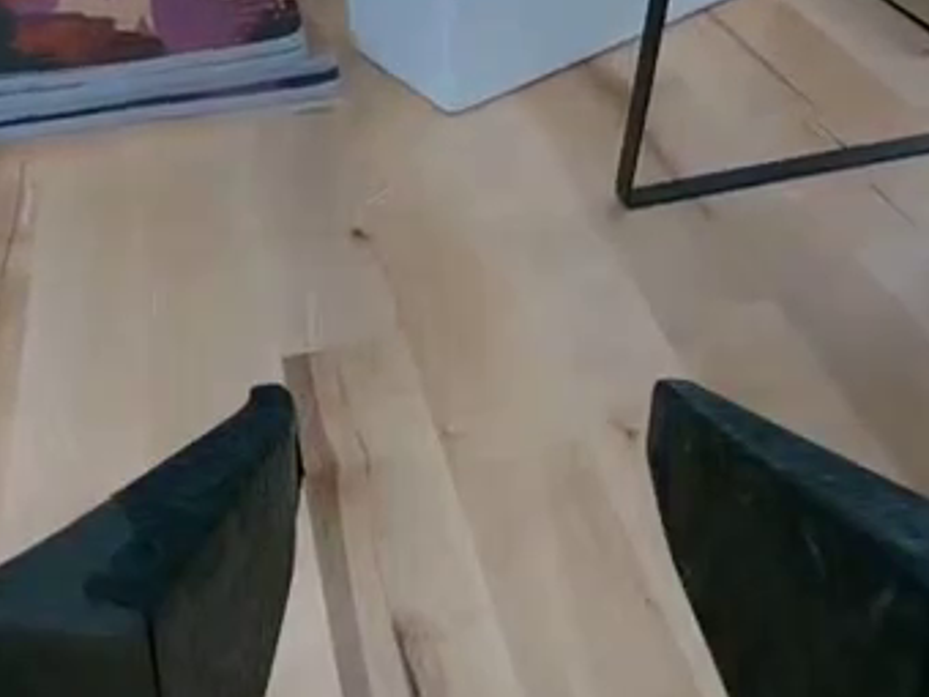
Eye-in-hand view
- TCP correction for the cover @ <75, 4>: 18 cm to the left / 2 cm up
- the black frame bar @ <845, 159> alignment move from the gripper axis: 18 cm to the right / 4 cm down
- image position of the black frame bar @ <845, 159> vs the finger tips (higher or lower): higher
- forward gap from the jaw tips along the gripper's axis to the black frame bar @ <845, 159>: 28 cm
